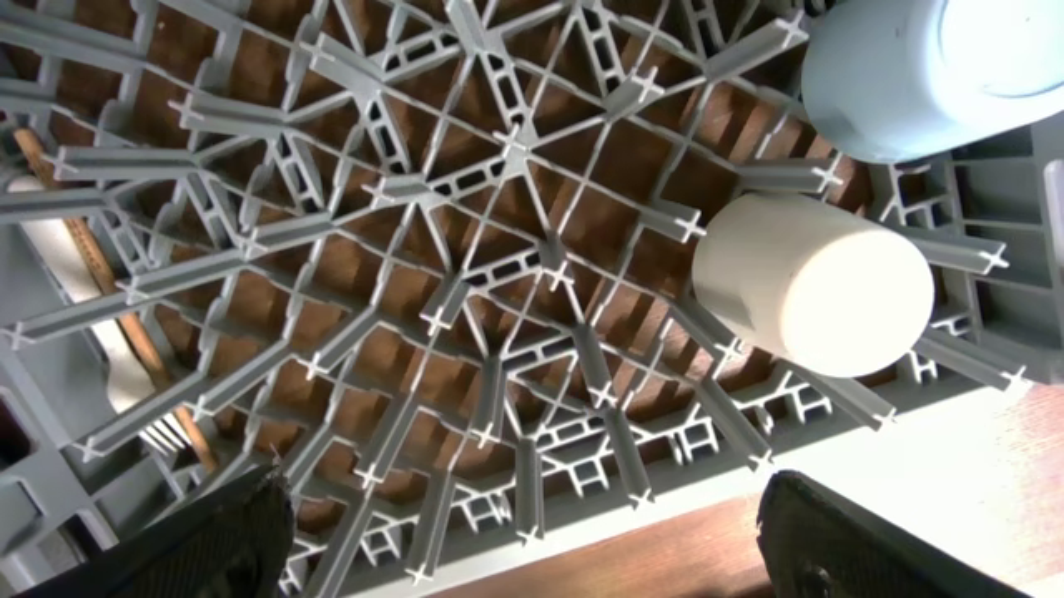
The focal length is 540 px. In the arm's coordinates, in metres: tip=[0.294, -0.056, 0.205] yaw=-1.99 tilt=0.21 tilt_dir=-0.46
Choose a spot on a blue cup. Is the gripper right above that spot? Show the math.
Blue cup: pixel (931, 67)
Spot straight below the gripper: (526, 283)
Error right in the image ≈ 0.119 m
Error up in the image ≈ 0.088 m
Image right, in the arm's axes = (cos(yaw), sin(yaw)) = (cos(-1.99), sin(-1.99)) = (-0.407, -0.913)
Image up, in the arm's axes = (-sin(yaw), cos(yaw)) = (0.913, -0.407)
Move = error right · image right + error up · image up = 0.119 · (-0.407, -0.913) + 0.088 · (0.913, -0.407) = (0.032, -0.144) m
New position = tip + move = (0.294, -0.056) + (0.032, -0.144) = (0.326, -0.200) m
Distance to move = √(0.032² + (-0.144)²) = 0.148 m
Lined up (within 0.02 m)? 0.148 ≥ 0.02, so no
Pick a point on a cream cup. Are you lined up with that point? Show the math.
Cream cup: pixel (813, 284)
Spot straight below the gripper: (526, 283)
Error right in the image ≈ 0.103 m
Error up in the image ≈ 0.019 m
Image right, in the arm's axes = (cos(yaw), sin(yaw)) = (cos(-1.99), sin(-1.99)) = (-0.407, -0.913)
Image up, in the arm's axes = (-sin(yaw), cos(yaw)) = (0.913, -0.407)
Move = error right · image right + error up · image up = 0.103 · (-0.407, -0.913) + 0.019 · (0.913, -0.407) = (-0.025, -0.102) m
New position = tip + move = (0.294, -0.056) + (-0.025, -0.102) = (0.269, -0.158) m
Distance to move = √((-0.025)² + (-0.102)²) = 0.105 m
Lined up (within 0.02 m)? 0.105 ≥ 0.02, so no
